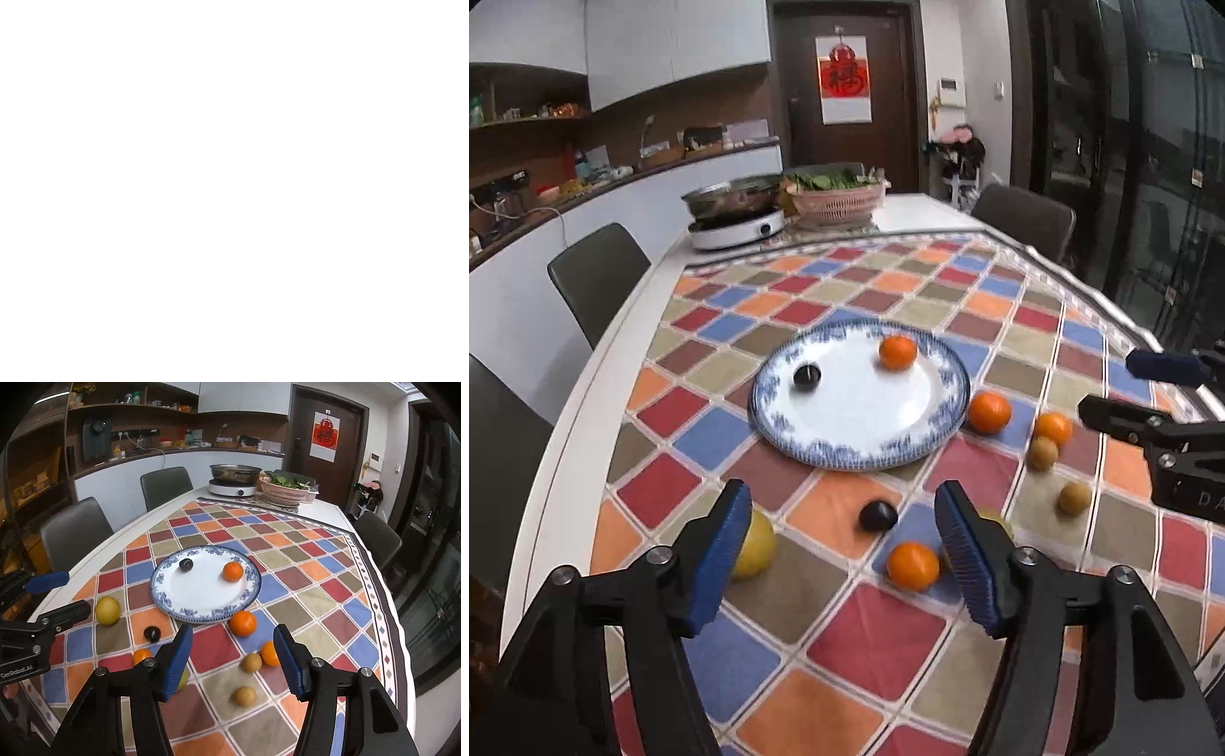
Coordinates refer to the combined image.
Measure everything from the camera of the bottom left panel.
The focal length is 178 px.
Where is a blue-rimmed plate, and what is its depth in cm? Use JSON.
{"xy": [161, 589], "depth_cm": 31.1}
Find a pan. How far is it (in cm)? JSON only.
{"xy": [234, 480], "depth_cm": 72.8}
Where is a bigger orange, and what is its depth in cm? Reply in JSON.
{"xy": [242, 623], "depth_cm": 24.7}
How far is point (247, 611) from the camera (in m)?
0.26
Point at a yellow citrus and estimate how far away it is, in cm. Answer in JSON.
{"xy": [107, 611], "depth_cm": 23.0}
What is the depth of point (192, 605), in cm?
29.7
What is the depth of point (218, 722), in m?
0.17
